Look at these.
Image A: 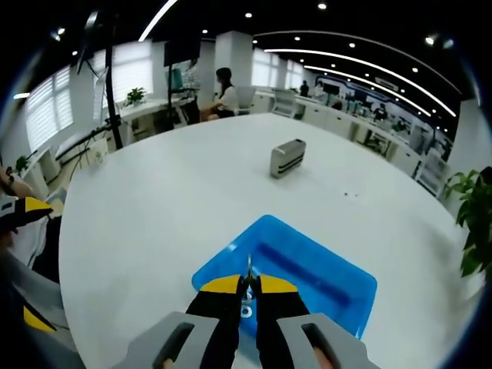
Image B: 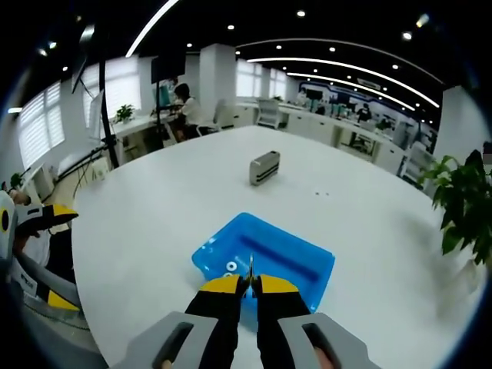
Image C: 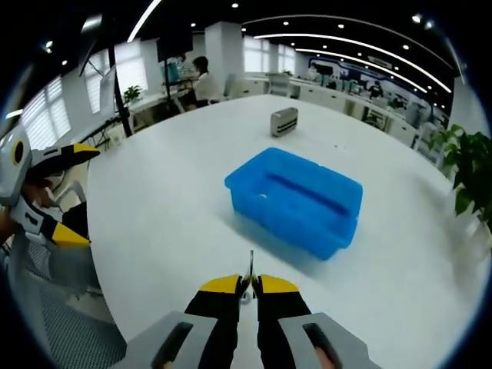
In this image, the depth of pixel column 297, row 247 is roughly 194 millimeters.
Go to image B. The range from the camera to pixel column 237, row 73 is 4159 millimeters.
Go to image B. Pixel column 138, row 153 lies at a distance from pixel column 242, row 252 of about 2920 millimeters.
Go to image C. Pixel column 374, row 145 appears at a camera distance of 441 millimeters.
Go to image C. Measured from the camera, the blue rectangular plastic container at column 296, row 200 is 252 millimeters away.
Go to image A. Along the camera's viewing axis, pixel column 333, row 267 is 159 millimeters out.
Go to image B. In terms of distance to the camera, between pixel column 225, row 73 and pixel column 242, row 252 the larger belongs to pixel column 225, row 73.
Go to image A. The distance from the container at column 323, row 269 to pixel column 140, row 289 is 232 millimeters.
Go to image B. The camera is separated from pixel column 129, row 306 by 154 millimeters.
